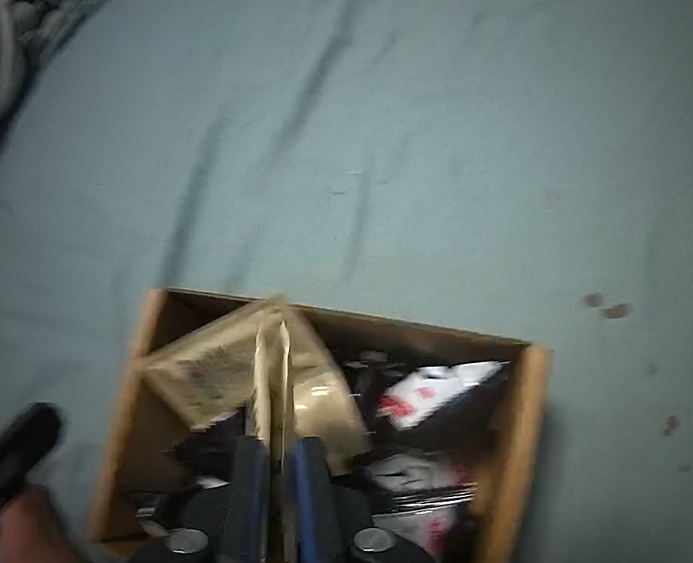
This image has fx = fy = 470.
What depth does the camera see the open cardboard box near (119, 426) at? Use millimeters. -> 169
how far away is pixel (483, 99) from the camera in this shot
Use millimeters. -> 237
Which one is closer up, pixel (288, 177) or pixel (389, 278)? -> pixel (389, 278)
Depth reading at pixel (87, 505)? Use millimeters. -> 221
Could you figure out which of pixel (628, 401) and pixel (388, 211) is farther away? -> pixel (388, 211)
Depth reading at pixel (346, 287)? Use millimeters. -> 223
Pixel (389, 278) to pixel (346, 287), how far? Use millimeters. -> 21
